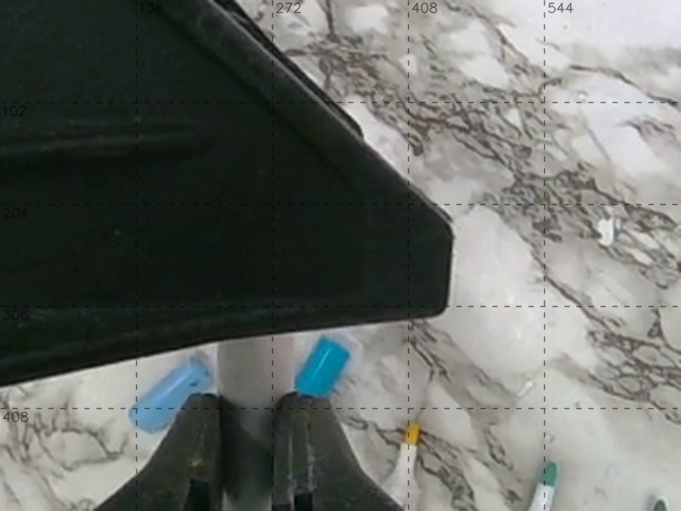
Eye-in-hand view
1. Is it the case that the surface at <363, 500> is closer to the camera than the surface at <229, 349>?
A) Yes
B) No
A
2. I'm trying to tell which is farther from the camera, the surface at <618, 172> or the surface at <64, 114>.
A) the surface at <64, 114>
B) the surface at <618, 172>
B
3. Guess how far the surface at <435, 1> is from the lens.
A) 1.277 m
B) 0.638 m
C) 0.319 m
C
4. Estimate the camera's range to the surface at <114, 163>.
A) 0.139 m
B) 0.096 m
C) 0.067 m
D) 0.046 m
B
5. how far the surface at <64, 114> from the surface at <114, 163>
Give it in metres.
0.007 m.
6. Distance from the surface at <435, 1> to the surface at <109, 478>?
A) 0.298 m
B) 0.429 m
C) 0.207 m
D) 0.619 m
C
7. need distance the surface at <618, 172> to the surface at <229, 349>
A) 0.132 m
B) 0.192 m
B
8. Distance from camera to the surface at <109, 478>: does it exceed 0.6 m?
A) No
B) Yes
A
